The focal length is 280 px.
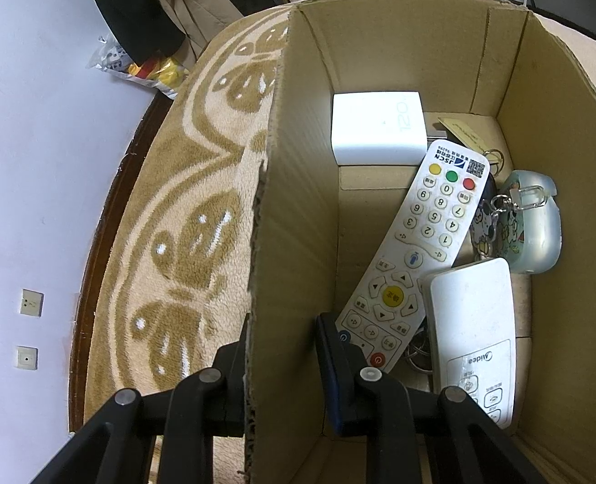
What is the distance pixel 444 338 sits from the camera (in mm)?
120

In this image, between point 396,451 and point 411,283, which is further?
point 411,283

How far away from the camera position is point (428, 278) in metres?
0.134

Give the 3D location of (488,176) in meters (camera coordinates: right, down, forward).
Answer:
(0.116, -0.041, 0.139)

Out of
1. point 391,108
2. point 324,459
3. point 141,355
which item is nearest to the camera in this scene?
point 324,459

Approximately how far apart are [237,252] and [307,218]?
0.109 meters

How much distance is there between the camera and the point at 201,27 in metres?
0.735

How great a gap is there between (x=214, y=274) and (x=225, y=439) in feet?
0.435

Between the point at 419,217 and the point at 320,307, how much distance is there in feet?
0.245

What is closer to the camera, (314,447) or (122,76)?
(314,447)

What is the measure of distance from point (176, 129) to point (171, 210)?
121 mm

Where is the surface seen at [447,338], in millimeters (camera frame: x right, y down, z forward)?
(75, 47, 119)

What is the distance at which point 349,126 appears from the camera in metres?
0.170

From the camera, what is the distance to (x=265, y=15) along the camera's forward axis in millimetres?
349

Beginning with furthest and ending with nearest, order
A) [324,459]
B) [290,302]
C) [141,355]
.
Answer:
[141,355]
[324,459]
[290,302]

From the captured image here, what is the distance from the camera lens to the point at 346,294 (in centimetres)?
16.8

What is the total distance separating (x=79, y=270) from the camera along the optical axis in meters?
0.812

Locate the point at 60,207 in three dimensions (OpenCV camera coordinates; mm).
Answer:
(-822, -127, 711)

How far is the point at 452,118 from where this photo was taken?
6.95 inches

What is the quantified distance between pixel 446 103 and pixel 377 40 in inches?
3.06

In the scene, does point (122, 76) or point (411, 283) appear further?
point (122, 76)

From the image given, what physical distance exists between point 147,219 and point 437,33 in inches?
12.16

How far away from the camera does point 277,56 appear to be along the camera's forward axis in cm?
28.7
